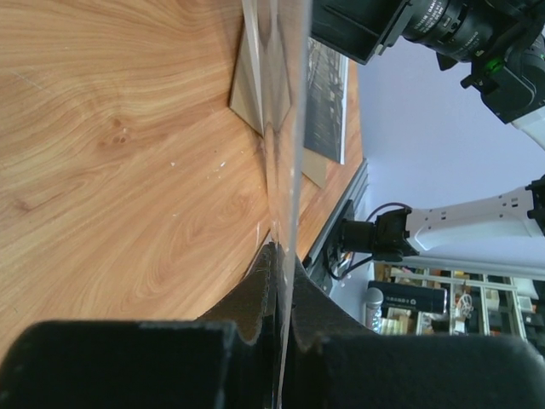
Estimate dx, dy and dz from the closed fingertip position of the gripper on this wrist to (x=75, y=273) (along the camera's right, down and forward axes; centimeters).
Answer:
(-11.8, 2.2, 6.8)

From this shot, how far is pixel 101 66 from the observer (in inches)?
8.92

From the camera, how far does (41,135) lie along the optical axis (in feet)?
0.641

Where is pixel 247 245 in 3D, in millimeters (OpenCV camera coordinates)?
(-27, 45, 403)

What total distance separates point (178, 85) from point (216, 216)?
0.395ft

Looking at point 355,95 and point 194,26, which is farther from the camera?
point 355,95

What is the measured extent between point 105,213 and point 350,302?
0.713 metres

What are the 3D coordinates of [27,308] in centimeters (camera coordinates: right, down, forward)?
(-12.8, 5.4, 19.3)

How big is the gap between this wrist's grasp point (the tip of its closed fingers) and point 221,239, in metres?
0.215

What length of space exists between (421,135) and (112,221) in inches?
32.36

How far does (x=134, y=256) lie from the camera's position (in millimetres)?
257

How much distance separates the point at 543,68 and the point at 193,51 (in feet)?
1.041

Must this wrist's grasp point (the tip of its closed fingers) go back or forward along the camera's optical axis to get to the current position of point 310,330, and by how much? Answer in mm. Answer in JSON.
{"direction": "back", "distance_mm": 80}

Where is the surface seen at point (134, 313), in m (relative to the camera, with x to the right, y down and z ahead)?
(-0.097, 0.077, 0.260)

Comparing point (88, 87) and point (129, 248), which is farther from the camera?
point (129, 248)

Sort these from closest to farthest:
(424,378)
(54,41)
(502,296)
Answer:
(424,378) < (54,41) < (502,296)

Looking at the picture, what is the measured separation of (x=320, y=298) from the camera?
9.0 cm

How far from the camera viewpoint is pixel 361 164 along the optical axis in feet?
3.054

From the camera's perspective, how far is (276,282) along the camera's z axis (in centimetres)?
10.3

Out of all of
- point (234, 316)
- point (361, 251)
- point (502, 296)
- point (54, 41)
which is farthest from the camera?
point (502, 296)

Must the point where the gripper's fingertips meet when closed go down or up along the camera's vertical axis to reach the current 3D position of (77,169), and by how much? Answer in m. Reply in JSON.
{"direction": "up", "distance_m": 0.039}

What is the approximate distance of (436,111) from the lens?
0.851 m

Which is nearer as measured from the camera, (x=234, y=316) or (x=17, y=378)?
(x=17, y=378)

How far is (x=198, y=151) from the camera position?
1.041 feet

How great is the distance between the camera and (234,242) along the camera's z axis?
377 millimetres

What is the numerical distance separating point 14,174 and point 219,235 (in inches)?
7.51

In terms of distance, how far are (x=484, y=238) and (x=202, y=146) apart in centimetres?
47.7
